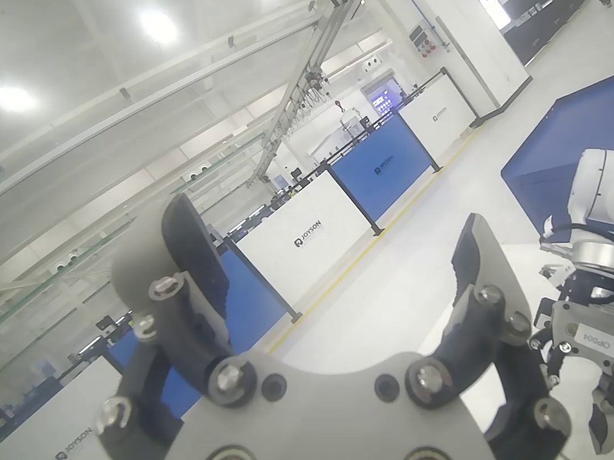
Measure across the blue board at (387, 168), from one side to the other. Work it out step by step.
True size ~ 77.8 cm
Opposite edges: (363, 140), (405, 190)
Apparent size = sqrt((405 - 363)**2 + (190 - 140)**2) = 65 px
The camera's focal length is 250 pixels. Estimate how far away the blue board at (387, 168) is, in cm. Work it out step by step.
Depth = focal length * true size / apparent size = 250 * 77.8 / 65 = 299.2 cm
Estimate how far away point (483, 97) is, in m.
3.280
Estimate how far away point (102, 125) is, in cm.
296.3
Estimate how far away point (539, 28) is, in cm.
328.8
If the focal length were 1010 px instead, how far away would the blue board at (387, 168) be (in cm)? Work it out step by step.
Depth = focal length * true size / apparent size = 1010 * 77.8 / 65 = 1208.9 cm
